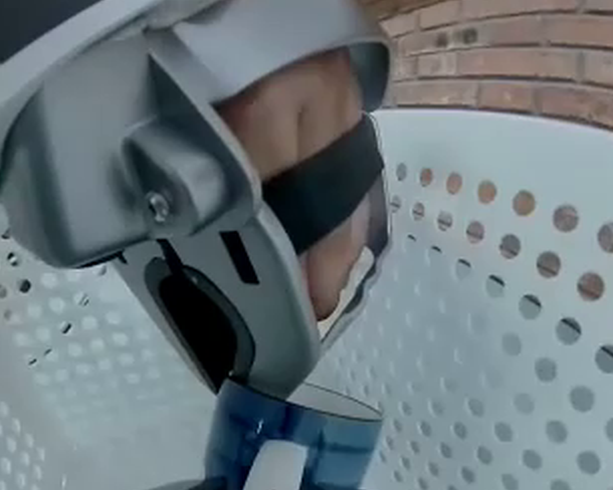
camera range to pixel (304,346) (centimeters):
10.0
distance camera to pixel (451,85) (centimeters):
60.3
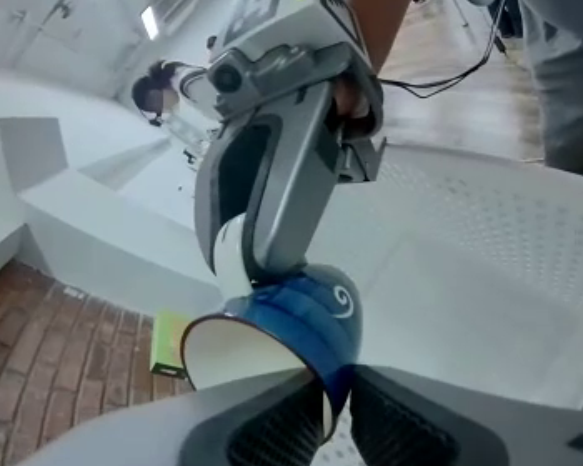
camera range to the basket seen at (562,262) (centimeters):
13.9
distance camera to pixel (458,307) (centimeters):
28.4
